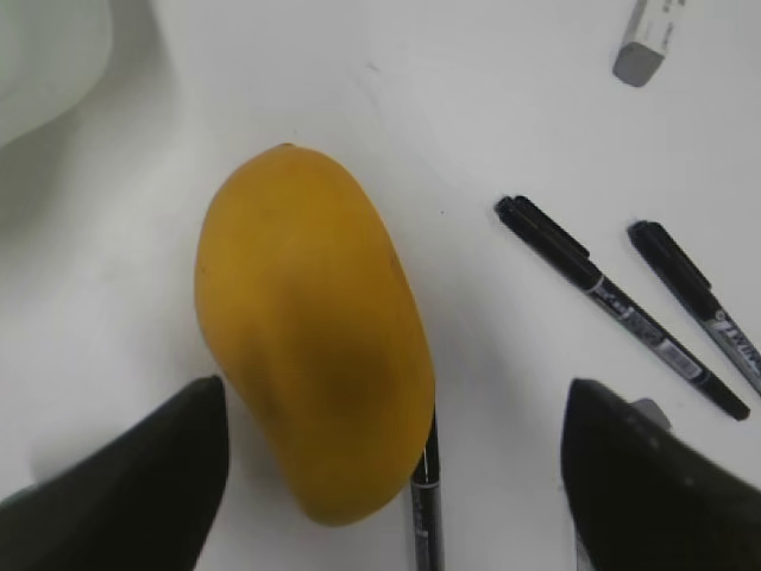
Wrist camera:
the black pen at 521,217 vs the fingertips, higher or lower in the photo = higher
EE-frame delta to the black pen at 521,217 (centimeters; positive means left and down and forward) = -5.1, -0.9, 11.4
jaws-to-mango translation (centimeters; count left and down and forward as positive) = 2.1, -0.4, 3.6
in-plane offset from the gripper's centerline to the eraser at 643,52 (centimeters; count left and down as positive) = -10.1, -6.7
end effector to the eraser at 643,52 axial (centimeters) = 14.7
